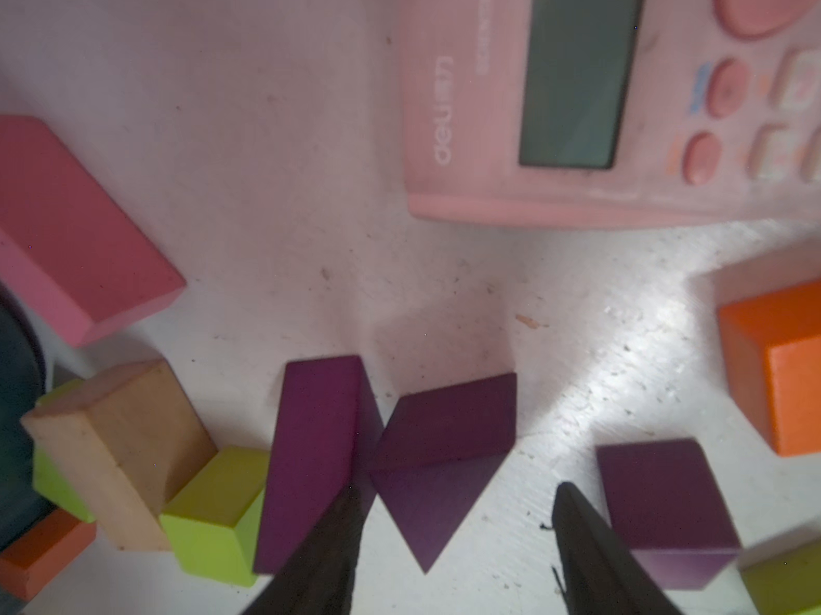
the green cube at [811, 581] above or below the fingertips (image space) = Below
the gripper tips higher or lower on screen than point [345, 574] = Higher
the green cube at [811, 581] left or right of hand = Right
